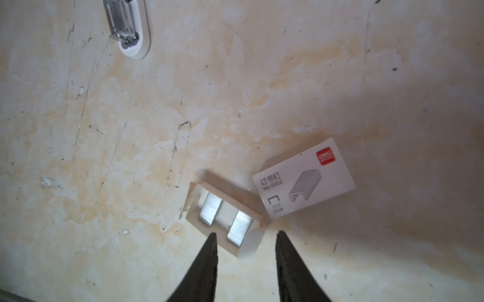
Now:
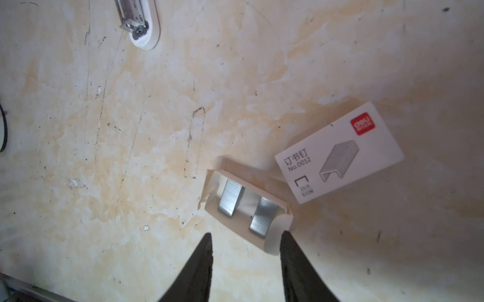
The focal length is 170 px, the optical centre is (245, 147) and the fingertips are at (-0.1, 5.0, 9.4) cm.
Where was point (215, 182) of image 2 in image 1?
[197, 194]
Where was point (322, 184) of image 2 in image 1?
[290, 203]
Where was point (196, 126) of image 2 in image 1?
[181, 138]
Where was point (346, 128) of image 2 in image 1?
[313, 158]
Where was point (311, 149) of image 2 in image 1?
[283, 173]
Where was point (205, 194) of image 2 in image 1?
[187, 204]
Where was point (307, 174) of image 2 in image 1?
[279, 194]
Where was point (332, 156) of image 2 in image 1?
[300, 181]
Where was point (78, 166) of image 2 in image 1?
[52, 165]
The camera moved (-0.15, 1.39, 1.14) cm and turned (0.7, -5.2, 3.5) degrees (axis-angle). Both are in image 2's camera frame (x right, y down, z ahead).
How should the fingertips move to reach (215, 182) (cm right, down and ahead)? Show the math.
Match in image 1: (197, 194)
Lens distortion: small, but non-square pixels can throw off triangulation
Estimated depth ≈ 12.7 cm
Right of the camera = (x − centre x) × depth / focal length = (215 − 245) × 12.7 / 170 = -2.2 cm
Down from the camera = (y − centre y) × depth / focal length = (182 − 147) × 12.7 / 170 = 2.6 cm
Offset = (right, down, depth) − fingertips = (-2.2, 2.6, 12.7) − (-0.1, 5.0, 9.4) = (-2.1, -2.4, 3.3) cm
Between the fingers? no
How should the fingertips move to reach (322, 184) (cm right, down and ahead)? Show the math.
Match in image 1: (290, 203)
Lens distortion: small, but non-square pixels can throw off triangulation
Estimated depth ≈ 9.1 cm
Right of the camera = (x − centre x) × depth / focal length = (322 − 245) × 9.1 / 170 = 4.1 cm
Down from the camera = (y − centre y) × depth / focal length = (184 − 147) × 9.1 / 170 = 2.0 cm
Offset = (right, down, depth) − fingertips = (4.1, 2.0, 9.1) − (-0.1, 5.0, 9.4) = (4.2, -3.0, -0.3) cm
Between the fingers? no
